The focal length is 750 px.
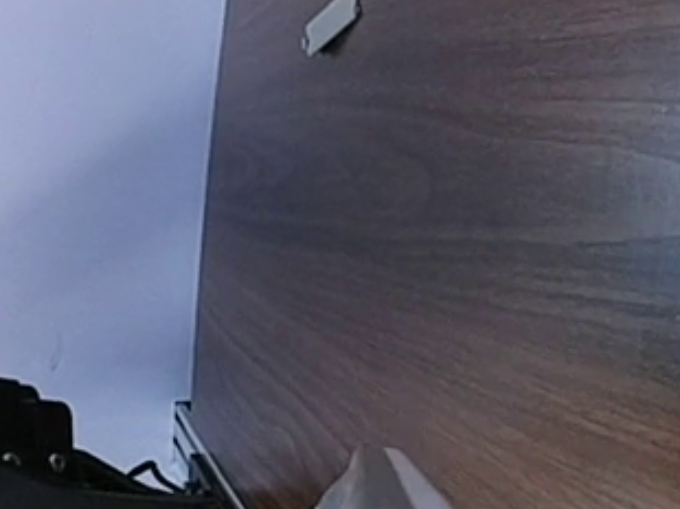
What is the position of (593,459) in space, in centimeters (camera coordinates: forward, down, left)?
(22.7, 6.7, -8.2)

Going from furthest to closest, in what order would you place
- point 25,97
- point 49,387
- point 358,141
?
point 49,387, point 25,97, point 358,141

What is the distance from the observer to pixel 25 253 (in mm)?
724

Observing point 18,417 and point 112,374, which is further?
point 112,374

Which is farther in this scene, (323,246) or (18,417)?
(323,246)

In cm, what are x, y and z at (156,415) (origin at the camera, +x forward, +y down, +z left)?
(80.4, 18.0, 20.5)

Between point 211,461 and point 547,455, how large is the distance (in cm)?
48.1

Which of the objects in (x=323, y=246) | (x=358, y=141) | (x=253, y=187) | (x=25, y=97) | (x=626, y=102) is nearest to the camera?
(x=626, y=102)

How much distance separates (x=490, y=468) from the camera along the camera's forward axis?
0.279 m

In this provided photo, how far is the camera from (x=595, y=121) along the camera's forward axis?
0.235m

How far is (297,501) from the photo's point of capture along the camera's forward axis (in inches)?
18.41

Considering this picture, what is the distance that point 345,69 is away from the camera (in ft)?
1.408

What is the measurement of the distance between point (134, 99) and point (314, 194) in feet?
1.197

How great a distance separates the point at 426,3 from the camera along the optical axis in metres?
0.344

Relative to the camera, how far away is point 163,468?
0.824 meters

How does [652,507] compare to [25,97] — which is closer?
[652,507]

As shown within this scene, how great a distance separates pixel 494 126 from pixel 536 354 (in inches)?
3.63

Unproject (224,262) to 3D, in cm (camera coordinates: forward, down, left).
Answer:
(64.9, 0.7, 10.1)

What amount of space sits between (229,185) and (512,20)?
41.1 centimetres

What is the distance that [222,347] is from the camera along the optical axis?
2.109ft

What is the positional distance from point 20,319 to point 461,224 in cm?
57.8

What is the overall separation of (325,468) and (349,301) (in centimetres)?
10.3

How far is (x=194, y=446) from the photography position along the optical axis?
29.12 inches
